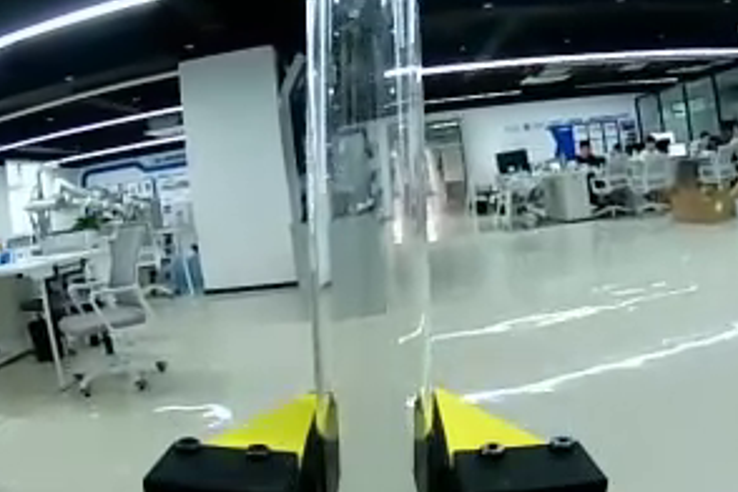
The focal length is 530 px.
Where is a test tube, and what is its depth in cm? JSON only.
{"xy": [365, 79], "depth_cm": 9.4}
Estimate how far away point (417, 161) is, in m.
0.10
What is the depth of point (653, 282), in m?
3.33
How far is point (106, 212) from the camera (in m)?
4.17
